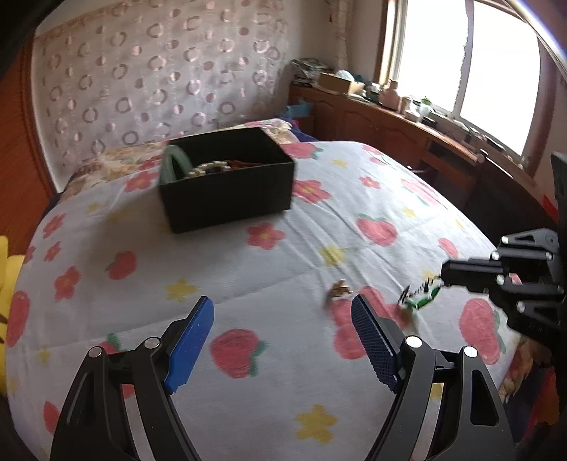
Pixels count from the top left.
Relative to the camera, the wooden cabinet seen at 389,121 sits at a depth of 1146 millimetres.
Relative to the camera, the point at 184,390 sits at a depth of 103 millimetres.
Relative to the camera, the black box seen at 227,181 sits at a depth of 179 millimetres.
